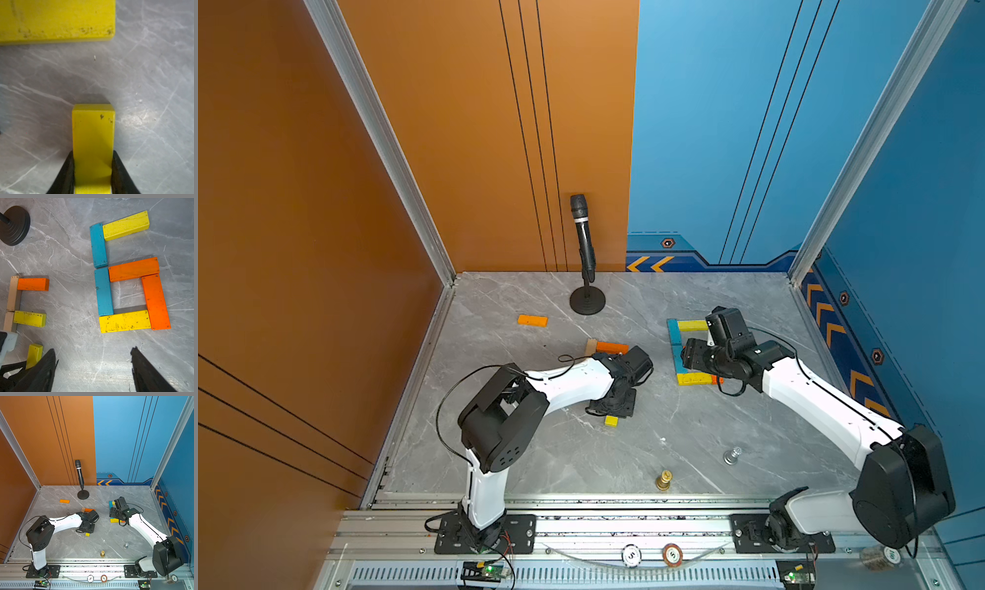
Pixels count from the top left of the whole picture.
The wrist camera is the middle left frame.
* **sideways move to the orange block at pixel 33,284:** 16 cm to the left.
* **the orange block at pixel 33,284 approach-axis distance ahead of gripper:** 20 cm.
